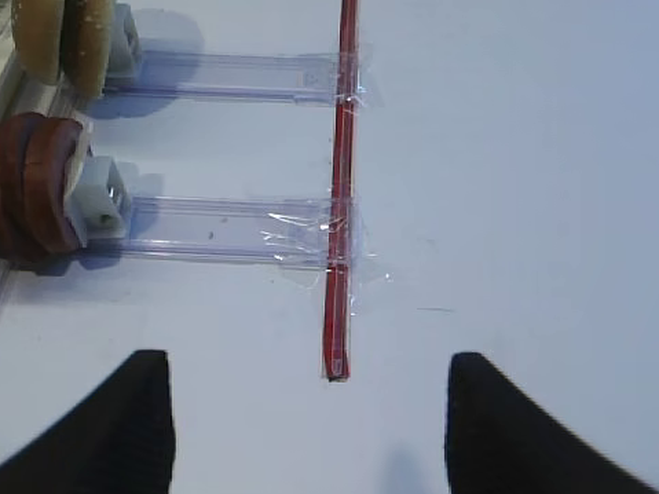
the camera and the surface at (648, 156) less than 50 cm apart? (yes/no)
Yes.
the camera and the surface at (248, 169) less than 70 cm apart? (yes/no)
Yes.
the camera and the surface at (109, 308) less than 20 cm apart? (yes/no)
No.
the camera and the surface at (412, 251) less than 50 cm apart? (yes/no)
Yes.
